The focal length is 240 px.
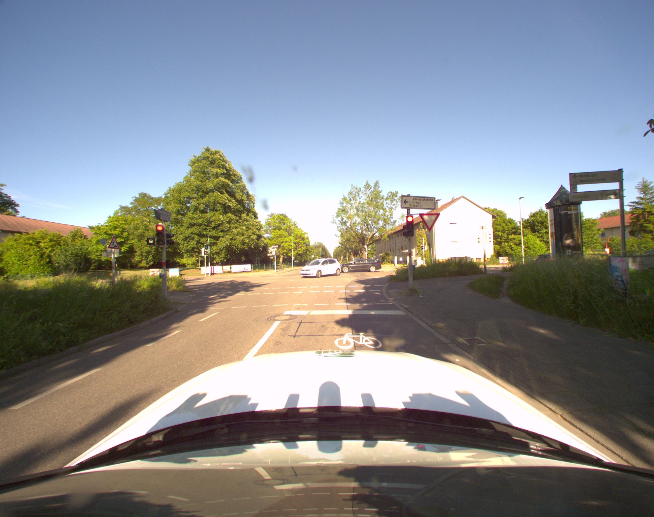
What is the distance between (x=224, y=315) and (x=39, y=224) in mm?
60519

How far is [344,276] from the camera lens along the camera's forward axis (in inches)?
823

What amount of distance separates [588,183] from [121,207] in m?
58.3

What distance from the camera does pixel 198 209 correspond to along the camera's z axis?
29.5m

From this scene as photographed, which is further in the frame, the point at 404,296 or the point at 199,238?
the point at 199,238

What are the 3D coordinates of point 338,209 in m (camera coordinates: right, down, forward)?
(1.16, -7.54, 39.00)

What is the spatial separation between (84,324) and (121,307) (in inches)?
35.1

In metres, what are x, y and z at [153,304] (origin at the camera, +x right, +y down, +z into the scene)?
(-5.43, 1.42, 7.45)

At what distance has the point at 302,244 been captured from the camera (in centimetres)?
5329

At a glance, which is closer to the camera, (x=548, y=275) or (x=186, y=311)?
(x=548, y=275)

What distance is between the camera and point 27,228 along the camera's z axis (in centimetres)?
3938

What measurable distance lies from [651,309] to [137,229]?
1447 inches

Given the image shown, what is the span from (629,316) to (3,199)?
88.9m

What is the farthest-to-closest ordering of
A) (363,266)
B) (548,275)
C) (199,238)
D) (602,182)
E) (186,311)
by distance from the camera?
(199,238), (363,266), (186,311), (548,275), (602,182)

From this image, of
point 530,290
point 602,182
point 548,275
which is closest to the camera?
point 602,182

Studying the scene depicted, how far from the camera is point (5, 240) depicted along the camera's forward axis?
1213 inches

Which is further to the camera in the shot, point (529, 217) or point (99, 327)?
point (529, 217)

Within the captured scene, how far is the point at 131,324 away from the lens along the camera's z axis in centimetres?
606

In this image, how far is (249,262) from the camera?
38746 mm

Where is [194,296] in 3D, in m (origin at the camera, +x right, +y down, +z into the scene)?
(-6.49, 1.86, 11.56)

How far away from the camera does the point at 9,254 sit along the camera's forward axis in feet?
97.1

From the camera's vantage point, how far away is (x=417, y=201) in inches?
386

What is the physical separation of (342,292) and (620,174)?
8568 mm
